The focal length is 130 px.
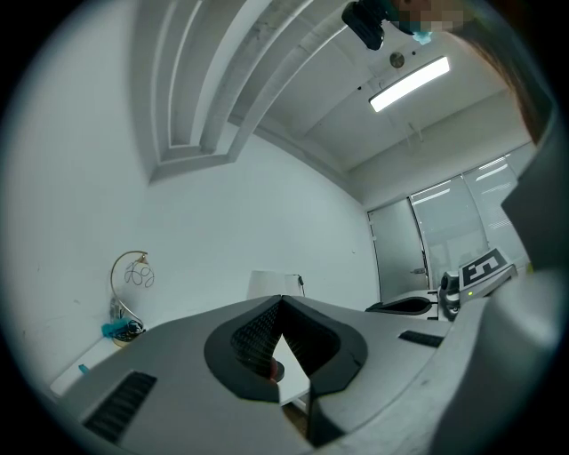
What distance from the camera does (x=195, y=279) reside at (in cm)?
66.3

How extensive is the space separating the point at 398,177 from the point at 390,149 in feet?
2.325

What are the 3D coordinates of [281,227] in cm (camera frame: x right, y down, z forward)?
(-2.9, -0.3, 114.7)

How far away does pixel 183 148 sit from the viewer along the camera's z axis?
2.636 feet

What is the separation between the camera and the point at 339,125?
77.09 inches

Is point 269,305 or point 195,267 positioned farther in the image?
point 195,267

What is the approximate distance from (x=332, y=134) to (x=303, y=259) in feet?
7.717

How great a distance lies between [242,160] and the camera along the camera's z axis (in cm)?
110.4

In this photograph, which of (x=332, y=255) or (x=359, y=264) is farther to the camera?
(x=359, y=264)

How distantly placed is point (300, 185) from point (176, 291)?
4.811 feet

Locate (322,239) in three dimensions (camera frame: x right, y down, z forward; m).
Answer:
(0.408, 0.133, 1.434)

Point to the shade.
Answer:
(271, 283)

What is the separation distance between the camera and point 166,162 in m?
0.711

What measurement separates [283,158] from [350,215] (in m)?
1.413

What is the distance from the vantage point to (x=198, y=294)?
0.649 meters

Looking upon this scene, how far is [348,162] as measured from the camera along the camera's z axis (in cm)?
274.0

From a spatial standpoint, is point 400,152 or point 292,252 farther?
point 400,152

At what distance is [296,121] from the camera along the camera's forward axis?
1.820 meters
